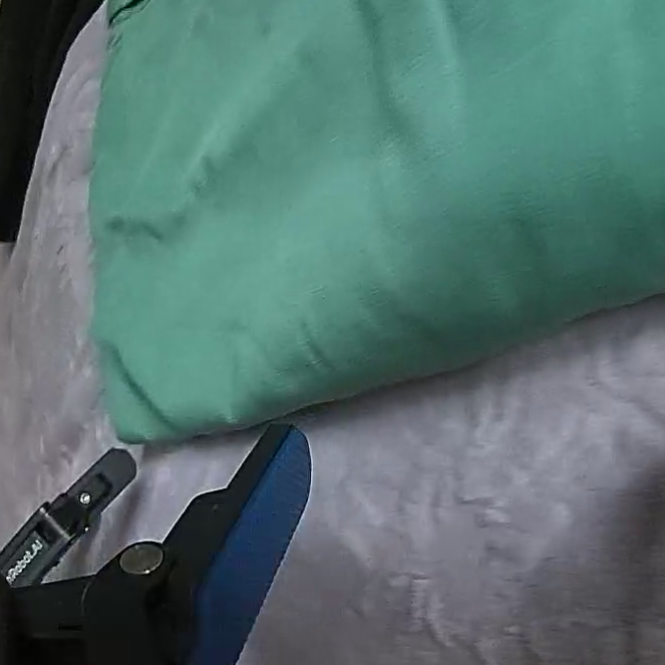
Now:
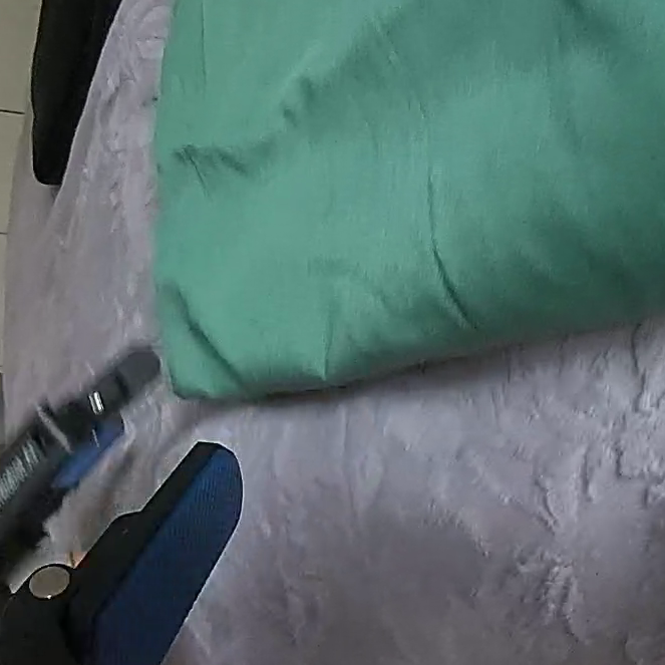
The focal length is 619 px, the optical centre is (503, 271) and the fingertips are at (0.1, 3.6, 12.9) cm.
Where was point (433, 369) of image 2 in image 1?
[317, 412]
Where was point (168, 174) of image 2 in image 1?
[102, 239]
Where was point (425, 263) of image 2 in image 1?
[293, 324]
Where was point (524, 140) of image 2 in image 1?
[352, 223]
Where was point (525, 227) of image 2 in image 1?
[357, 295]
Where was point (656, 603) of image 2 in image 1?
[499, 610]
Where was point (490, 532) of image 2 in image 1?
[370, 550]
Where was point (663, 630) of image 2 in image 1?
[507, 634]
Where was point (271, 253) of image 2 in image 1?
[186, 313]
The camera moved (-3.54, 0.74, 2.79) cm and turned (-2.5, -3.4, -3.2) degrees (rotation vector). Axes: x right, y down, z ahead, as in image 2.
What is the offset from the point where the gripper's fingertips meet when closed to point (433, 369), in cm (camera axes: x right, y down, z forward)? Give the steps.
In image 1: (317, 412)
Lens distortion: too large to triangulate
Depth by eye ≈ 19.6 cm
Right of the camera = (x - centre x) × depth / focal length = (433 - 503) × 19.6 / 619 = -2.2 cm
Down from the camera = (y - centre y) × depth / focal length = (369 - 271) × 19.6 / 619 = 3.1 cm
Offset = (right, down, depth) - fingertips = (-2.2, 3.1, 19.6) - (0.1, 3.6, 12.9) = (-2.3, -0.5, 6.7) cm
Would closing now pinch that exact spot? no
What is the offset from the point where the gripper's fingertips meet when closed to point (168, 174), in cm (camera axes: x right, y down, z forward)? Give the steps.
In image 1: (102, 239)
Lens distortion: too large to triangulate
Depth by eye ≈ 28.8 cm
Right of the camera ≈ -17.6 cm
Down from the camera ≈ -5.1 cm
Offset = (right, down, depth) - fingertips = (-17.6, -5.1, 28.8) - (0.1, 3.6, 12.9) = (-17.7, -8.7, 15.9) cm
Would closing now pinch that exact spot? no
